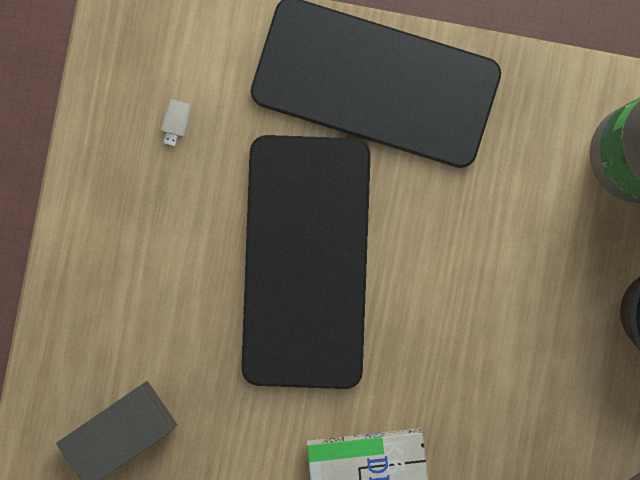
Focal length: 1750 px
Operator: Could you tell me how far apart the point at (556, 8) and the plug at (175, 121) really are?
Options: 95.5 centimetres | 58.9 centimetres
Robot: 95.5 centimetres
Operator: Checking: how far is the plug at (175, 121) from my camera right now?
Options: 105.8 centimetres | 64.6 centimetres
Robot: 105.8 centimetres
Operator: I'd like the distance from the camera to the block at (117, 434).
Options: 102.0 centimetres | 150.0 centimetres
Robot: 102.0 centimetres
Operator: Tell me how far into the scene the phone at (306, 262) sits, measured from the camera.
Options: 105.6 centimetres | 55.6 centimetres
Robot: 105.6 centimetres
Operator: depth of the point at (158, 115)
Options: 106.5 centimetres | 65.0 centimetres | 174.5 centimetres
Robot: 106.5 centimetres
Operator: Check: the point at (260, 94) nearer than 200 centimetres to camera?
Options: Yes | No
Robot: Yes
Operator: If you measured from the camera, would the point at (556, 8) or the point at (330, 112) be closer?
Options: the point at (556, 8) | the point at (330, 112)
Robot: the point at (330, 112)
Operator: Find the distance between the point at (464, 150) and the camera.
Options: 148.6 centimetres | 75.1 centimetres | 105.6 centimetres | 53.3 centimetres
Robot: 105.6 centimetres
